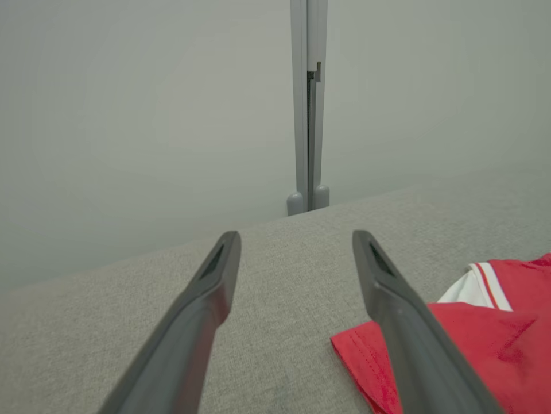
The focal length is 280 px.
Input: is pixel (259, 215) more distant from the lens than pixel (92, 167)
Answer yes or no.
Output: Yes
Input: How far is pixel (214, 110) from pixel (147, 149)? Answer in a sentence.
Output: I get 12.9 cm.
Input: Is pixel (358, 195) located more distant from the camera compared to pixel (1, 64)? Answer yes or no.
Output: Yes
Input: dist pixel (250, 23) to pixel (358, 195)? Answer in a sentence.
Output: It comes to 45.5 cm.
